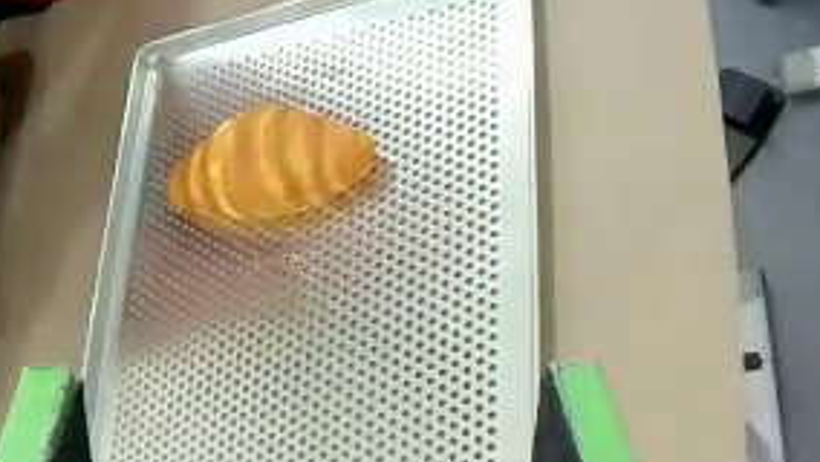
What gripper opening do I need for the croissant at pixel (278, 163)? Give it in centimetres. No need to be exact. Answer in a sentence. The croissant at pixel (278, 163) measures 7 centimetres across.
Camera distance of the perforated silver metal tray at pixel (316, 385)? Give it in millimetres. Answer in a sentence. Measured from the camera, the perforated silver metal tray at pixel (316, 385) is 567 millimetres away.
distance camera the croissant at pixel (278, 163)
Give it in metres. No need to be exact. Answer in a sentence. The camera is separated from the croissant at pixel (278, 163) by 0.60 metres.
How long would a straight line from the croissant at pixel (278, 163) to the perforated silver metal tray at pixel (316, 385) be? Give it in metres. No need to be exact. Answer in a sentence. The 3D distance between the croissant at pixel (278, 163) and the perforated silver metal tray at pixel (316, 385) comes to 0.13 metres.
